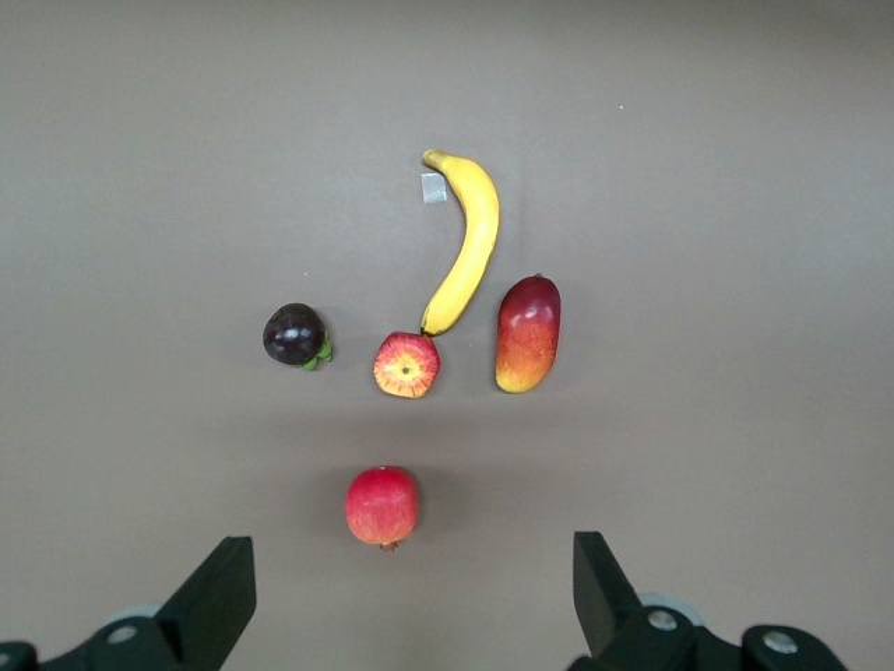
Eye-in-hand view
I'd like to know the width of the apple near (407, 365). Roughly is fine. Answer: 6 centimeters
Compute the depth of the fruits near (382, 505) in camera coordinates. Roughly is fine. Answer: 54 centimeters
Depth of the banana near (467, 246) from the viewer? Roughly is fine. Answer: 55 centimeters
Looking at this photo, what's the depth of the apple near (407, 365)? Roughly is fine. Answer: 53 centimeters
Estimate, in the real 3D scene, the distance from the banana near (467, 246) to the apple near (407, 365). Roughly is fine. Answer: 13 centimeters
